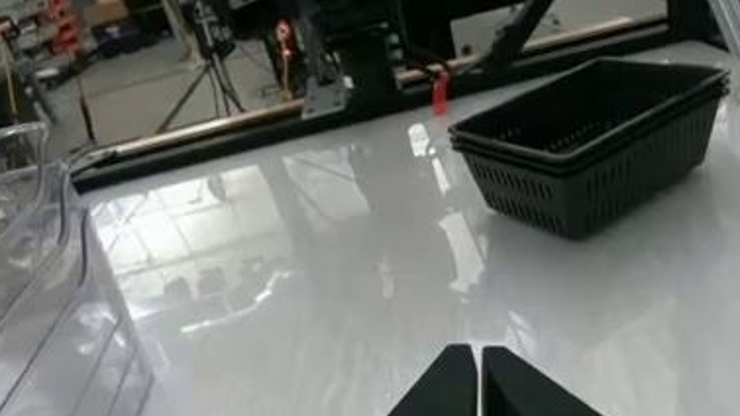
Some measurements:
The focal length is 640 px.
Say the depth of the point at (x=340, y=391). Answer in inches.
About 11.0 in
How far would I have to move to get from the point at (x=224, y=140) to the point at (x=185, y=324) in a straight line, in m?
About 0.264 m
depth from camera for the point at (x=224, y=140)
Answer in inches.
About 23.2 in
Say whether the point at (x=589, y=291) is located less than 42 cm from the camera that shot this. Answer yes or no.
Yes
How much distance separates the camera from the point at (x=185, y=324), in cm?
About 35.8 cm
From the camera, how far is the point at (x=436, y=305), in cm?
About 31.4 cm
